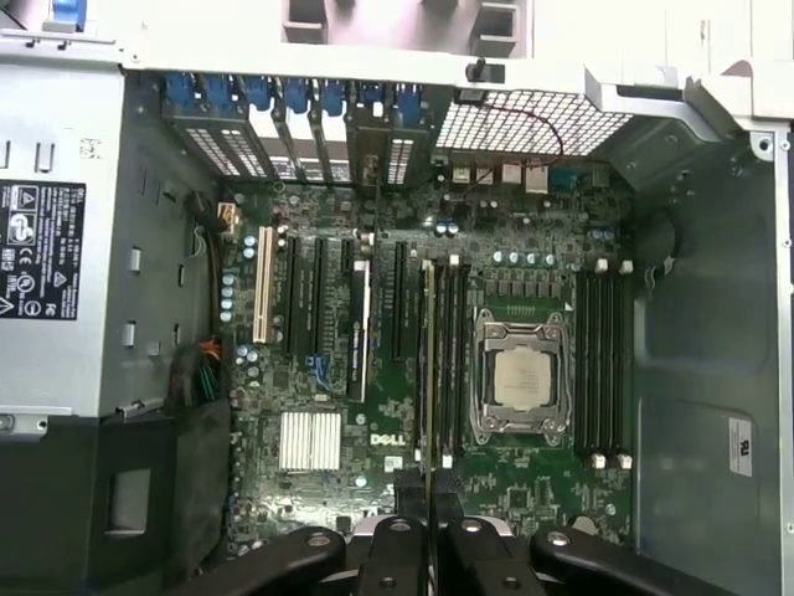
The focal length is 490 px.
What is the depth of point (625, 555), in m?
0.10
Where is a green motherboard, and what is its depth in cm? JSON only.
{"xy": [360, 298], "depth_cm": 30.7}
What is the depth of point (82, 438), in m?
0.22
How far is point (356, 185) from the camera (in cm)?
37.6
